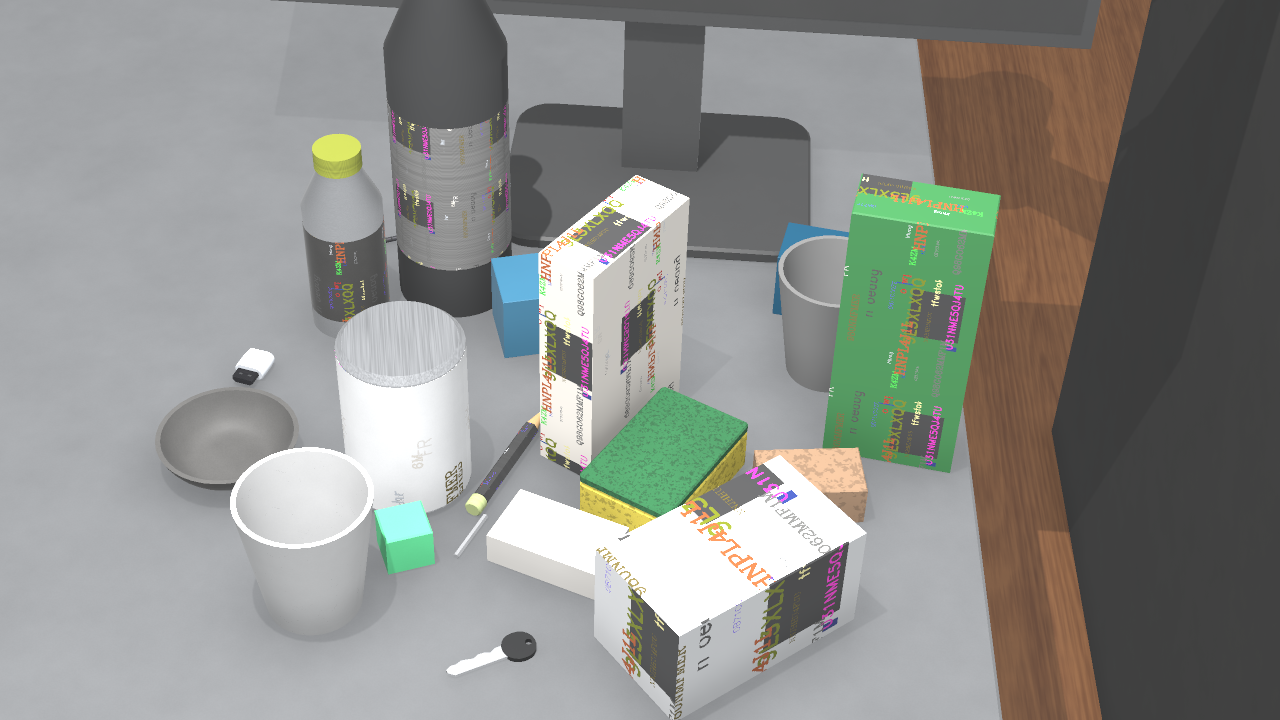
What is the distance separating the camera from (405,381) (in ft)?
3.445

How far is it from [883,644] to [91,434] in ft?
1.633

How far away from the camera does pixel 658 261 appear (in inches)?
43.41

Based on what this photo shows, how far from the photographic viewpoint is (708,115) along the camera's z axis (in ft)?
4.699

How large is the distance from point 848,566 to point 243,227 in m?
0.532

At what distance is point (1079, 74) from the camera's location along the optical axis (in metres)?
2.855

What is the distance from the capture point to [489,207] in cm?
121.4

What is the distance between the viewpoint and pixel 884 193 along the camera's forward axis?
3.503 ft

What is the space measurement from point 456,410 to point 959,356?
0.292 metres

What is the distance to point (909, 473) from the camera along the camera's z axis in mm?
1160

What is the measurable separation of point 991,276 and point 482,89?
1437 mm

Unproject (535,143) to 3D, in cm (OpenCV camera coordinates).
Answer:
(-7.7, -15.9, 139.8)

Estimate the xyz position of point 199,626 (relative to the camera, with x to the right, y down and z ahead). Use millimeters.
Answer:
(-244, 148, 1053)

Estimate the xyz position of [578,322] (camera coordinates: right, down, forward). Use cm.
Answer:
(-3.5, -2.1, 107.2)

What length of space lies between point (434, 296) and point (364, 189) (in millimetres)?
100

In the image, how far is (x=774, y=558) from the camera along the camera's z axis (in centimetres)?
100.7

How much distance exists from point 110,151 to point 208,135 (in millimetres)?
72

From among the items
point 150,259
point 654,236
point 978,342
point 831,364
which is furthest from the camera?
point 978,342

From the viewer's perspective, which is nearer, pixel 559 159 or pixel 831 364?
pixel 831 364

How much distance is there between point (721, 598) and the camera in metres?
0.984

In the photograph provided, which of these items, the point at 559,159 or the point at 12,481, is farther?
the point at 559,159

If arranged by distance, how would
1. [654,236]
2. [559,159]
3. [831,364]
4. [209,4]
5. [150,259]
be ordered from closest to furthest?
[654,236]
[831,364]
[150,259]
[559,159]
[209,4]
